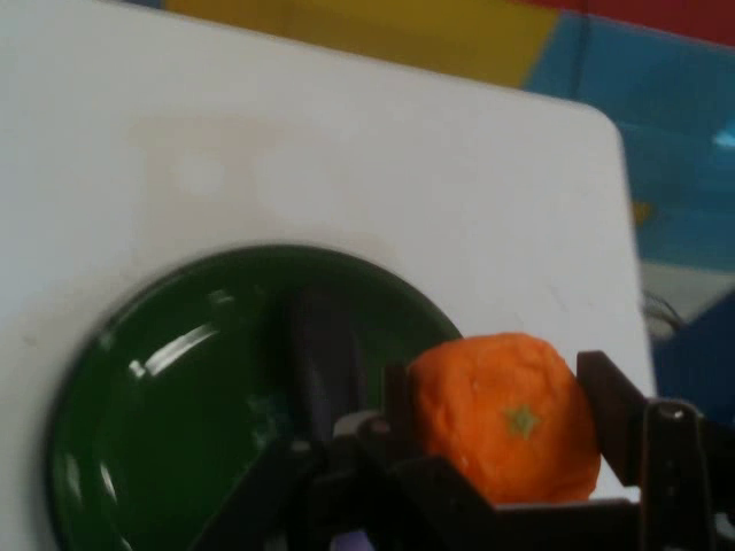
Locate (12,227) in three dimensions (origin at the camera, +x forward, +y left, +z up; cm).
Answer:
(40.4, 20.5, 2.7)

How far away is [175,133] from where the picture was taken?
18.25 inches

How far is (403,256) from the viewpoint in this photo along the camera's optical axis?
0.459 meters

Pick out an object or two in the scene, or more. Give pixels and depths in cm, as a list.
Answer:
- green plate (149, 403): 37.1 cm

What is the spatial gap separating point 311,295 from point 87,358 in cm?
11.9

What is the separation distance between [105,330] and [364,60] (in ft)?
0.966

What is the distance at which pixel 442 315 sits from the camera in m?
0.421

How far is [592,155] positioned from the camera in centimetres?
54.7

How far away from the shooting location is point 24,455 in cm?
34.9

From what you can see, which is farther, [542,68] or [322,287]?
[542,68]

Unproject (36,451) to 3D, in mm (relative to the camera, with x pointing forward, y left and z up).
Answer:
(351, 166, -89)

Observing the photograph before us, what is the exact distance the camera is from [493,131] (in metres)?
0.535

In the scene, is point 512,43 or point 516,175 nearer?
point 516,175

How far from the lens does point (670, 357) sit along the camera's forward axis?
944mm

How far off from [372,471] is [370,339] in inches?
11.44

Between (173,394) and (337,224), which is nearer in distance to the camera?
(173,394)

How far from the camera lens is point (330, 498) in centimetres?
12.4

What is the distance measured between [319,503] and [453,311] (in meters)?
0.331
